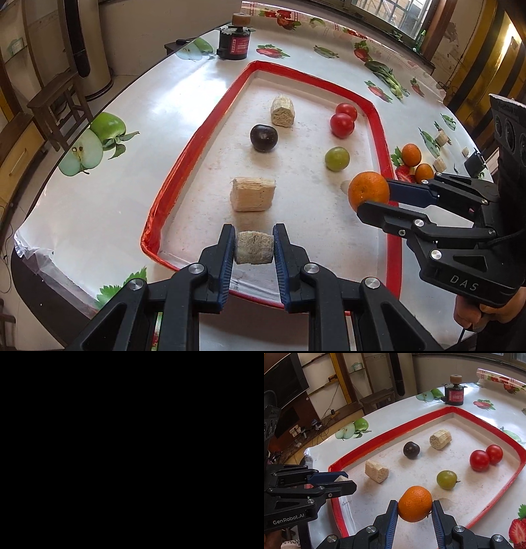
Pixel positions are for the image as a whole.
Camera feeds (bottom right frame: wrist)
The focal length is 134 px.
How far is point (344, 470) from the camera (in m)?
0.226
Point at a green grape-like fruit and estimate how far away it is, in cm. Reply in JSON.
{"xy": [446, 479], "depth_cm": 16.8}
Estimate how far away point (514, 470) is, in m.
0.180
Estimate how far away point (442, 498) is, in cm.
17.4
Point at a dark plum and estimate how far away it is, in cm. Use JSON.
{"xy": [411, 450], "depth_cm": 21.2}
